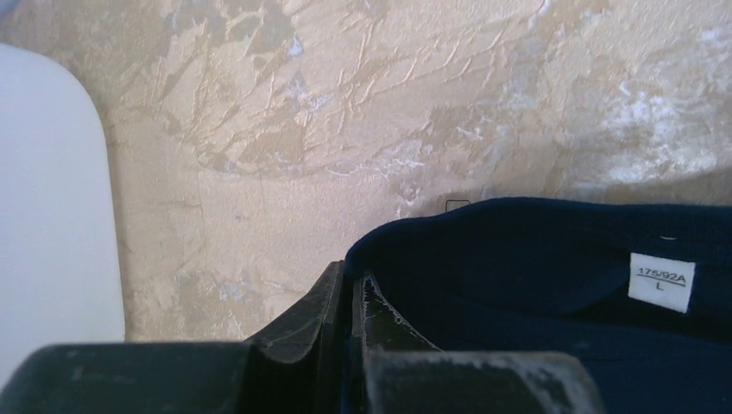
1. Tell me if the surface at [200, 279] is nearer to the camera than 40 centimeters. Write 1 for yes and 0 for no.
1
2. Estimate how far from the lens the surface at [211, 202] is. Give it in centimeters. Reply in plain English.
20 centimeters.
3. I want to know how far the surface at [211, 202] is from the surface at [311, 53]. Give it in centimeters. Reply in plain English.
Just about 10 centimeters.
